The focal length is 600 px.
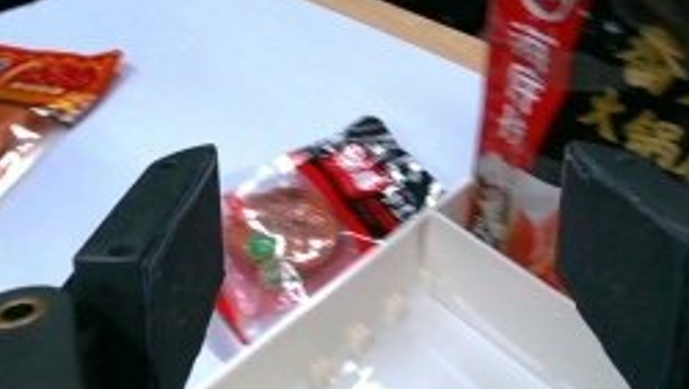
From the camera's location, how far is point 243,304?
0.311 metres

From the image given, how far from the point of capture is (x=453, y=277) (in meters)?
0.299

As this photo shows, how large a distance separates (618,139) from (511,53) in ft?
0.188

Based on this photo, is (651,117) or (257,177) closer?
(651,117)

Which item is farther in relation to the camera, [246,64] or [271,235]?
[246,64]

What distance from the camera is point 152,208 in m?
0.079

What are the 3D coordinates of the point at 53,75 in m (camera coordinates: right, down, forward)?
(-0.233, -0.095, 0.471)

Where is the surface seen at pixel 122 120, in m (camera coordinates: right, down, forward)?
(-0.165, -0.056, 0.441)

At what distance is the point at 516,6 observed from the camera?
0.772 ft

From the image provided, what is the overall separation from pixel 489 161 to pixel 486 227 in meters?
0.035

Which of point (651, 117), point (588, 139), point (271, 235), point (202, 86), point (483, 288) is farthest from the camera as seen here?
point (202, 86)

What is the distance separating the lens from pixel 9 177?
39.6cm

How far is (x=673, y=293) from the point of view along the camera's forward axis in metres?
0.072

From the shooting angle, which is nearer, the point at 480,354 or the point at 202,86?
the point at 480,354

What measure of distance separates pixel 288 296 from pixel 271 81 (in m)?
0.215

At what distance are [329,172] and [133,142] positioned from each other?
14.9 cm

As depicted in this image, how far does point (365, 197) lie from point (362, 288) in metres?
0.092

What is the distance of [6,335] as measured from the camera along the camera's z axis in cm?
6.1

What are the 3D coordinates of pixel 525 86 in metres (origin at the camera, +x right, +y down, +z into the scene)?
(0.075, -0.045, 0.246)

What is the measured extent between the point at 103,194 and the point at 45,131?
0.288 ft

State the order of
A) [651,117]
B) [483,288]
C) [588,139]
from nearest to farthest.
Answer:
[651,117], [588,139], [483,288]

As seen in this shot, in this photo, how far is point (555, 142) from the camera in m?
0.239

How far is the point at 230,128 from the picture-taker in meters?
0.432
